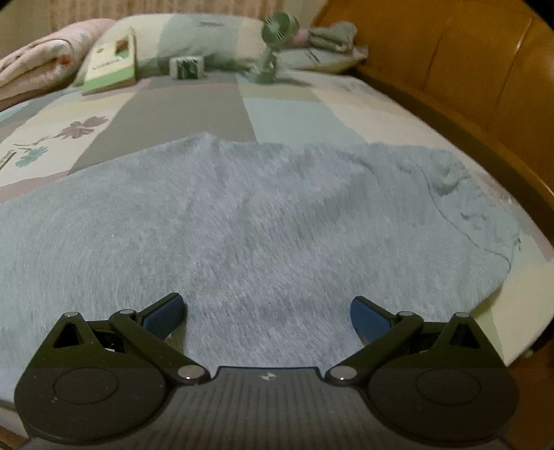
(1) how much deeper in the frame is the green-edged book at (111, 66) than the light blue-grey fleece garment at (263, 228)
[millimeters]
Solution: The depth of the green-edged book at (111, 66) exceeds that of the light blue-grey fleece garment at (263, 228) by 325 mm.
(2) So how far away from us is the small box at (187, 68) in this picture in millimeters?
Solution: Looking through the camera, the small box at (187, 68) is about 536 mm away.
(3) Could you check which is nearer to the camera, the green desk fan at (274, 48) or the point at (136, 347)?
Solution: Of the green desk fan at (274, 48) and the point at (136, 347), the lower depth value goes to the point at (136, 347).
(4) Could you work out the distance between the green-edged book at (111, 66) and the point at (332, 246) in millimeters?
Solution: The direct distance between the green-edged book at (111, 66) and the point at (332, 246) works out to 799 mm.
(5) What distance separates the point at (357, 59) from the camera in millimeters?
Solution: By my estimate, the point at (357, 59) is 799 mm from the camera.
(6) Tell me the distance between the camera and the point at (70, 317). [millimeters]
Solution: The scene depth at the point at (70, 317) is 73 mm.
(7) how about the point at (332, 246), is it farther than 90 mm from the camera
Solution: Yes.
